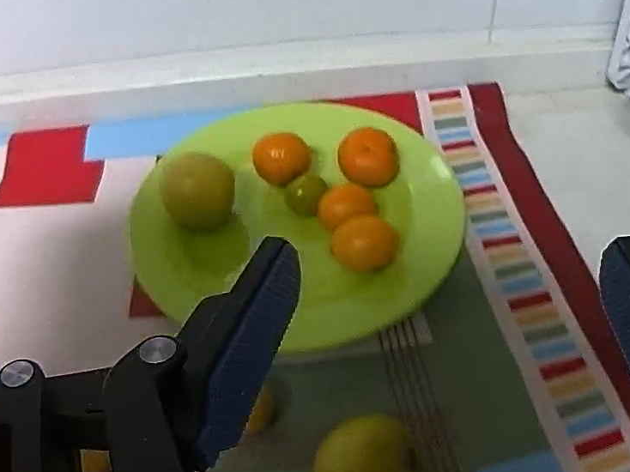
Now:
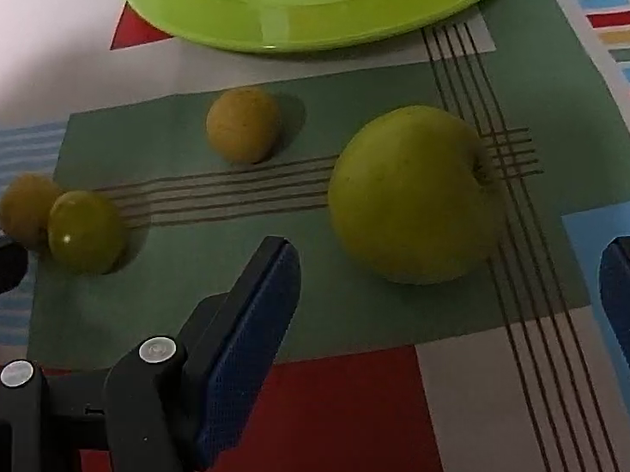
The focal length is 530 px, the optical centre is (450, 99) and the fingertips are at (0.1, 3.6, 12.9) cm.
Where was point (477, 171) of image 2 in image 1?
[413, 464]
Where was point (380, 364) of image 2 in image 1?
out of view
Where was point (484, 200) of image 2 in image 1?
out of view
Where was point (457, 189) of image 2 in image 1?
out of view
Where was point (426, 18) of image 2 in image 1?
[379, 325]
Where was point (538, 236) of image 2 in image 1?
out of view
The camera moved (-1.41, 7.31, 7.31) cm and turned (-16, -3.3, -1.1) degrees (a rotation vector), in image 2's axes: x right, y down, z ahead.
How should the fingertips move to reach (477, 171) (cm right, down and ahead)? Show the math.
Same point in image 1: (413, 464)
Lens distortion: too large to triangulate
Estimated depth ≈ 13.7 cm
Right of the camera = (x - centre x) · depth / focal length = (477 - 450) · 13.7 / 530 = 0.7 cm
Down from the camera = (y - centre y) · depth / focal length = (171 - 99) · 13.7 / 530 = 1.9 cm
Offset = (right, down, depth) - fingertips = (0.7, 1.9, 13.7) - (0.1, 3.6, 12.9) = (0.6, -1.7, 0.8) cm
Between the fingers? maybe
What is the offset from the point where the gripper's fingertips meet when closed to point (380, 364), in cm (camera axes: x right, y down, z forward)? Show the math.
Same point in image 1: out of view, so can't triangulate
Estimated depth ≈ 13.6 cm
Right of the camera ≈ -2.0 cm
Down from the camera ≈ 7.5 cm
Offset = (right, down, depth) - fingertips = (-2.0, 7.5, 13.6) - (0.1, 3.6, 12.9) = (-2.1, 3.9, 0.7) cm
Between the fingers? no
